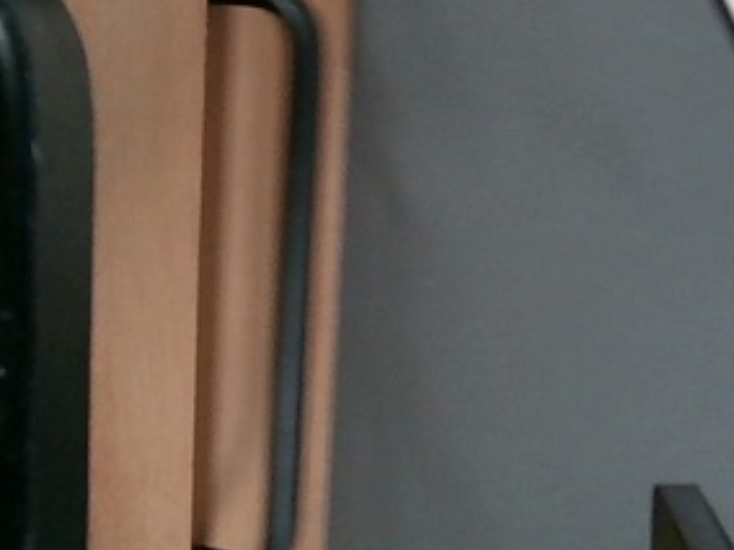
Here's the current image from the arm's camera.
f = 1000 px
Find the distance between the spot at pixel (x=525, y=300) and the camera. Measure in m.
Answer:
0.391m
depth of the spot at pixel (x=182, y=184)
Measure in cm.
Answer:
23.0cm
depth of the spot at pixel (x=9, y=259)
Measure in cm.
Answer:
11.0cm
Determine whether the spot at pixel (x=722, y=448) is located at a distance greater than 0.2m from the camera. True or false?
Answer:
true
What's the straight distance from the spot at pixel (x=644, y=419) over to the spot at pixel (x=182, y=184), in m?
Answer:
0.230m
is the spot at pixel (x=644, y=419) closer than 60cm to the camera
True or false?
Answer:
true
